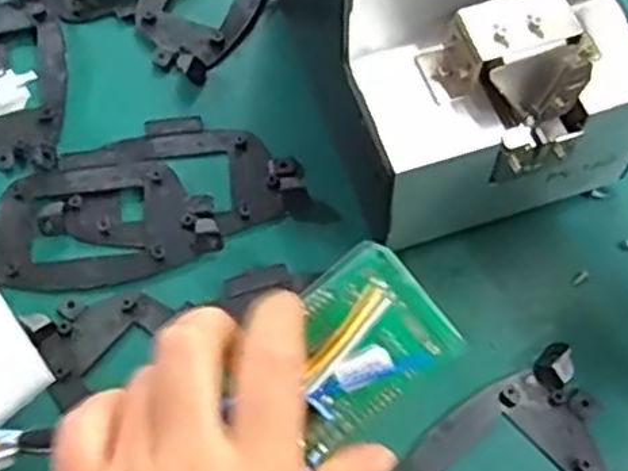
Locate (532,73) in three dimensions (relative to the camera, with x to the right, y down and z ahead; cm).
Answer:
(8.5, -6.3, 31.1)

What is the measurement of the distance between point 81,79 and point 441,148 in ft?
0.691

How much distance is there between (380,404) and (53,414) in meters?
0.150

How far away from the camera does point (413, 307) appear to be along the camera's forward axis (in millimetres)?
285

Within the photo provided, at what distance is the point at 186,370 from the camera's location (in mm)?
249

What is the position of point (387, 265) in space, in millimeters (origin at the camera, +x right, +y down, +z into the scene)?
(26, 10, 285)

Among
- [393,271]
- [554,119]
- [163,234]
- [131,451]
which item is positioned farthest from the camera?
[163,234]

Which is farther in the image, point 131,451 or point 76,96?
point 76,96

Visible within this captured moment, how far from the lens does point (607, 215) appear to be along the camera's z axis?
1.276 feet

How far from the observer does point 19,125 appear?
0.414 metres

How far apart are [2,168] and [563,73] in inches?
10.76

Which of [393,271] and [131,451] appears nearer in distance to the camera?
[131,451]

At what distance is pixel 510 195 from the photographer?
1.205 ft

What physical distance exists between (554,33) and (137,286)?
213 millimetres

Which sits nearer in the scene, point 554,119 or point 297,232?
point 554,119

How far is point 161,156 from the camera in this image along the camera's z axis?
0.406 metres

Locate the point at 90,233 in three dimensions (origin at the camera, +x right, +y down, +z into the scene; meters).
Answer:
(-0.108, -0.001, 0.390)

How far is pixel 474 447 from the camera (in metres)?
0.343

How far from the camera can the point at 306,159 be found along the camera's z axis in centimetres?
40.7

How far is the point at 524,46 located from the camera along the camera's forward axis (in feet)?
1.008

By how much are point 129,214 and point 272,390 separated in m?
0.176

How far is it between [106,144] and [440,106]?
0.586 ft

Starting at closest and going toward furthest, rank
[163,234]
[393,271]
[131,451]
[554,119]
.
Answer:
[131,451]
[393,271]
[554,119]
[163,234]
